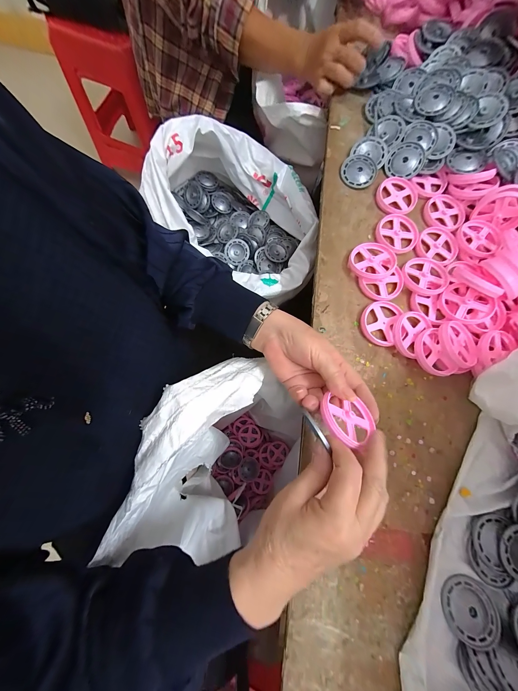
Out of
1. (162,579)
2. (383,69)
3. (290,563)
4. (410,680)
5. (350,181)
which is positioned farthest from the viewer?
(383,69)

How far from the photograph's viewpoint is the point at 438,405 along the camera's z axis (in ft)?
1.09

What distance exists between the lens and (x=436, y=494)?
306mm

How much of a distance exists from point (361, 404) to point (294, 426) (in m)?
0.41

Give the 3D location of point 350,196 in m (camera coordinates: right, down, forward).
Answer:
(0.149, -0.244, 0.393)

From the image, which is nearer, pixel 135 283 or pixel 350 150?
pixel 135 283

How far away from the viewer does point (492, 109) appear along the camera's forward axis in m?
0.38

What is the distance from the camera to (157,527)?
334 mm

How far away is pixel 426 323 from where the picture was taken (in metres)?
0.34

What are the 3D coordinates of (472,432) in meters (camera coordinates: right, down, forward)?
(0.289, 0.117, 0.324)

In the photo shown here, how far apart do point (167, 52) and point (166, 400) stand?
76.7 cm

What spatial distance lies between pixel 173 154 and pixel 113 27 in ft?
1.82

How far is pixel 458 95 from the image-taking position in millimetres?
393

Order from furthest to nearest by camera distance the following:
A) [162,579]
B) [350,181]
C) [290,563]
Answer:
1. [350,181]
2. [162,579]
3. [290,563]

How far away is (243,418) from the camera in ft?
2.32

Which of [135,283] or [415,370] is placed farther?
[415,370]

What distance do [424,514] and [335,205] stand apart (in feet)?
1.47

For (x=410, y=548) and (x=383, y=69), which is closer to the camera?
(x=410, y=548)

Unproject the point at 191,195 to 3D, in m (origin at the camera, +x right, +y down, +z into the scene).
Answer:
(-0.168, -0.374, 0.600)

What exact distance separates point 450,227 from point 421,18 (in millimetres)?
468

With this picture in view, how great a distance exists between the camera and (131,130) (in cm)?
121.1

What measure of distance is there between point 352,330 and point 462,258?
8.73 inches

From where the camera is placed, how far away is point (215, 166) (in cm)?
59.6
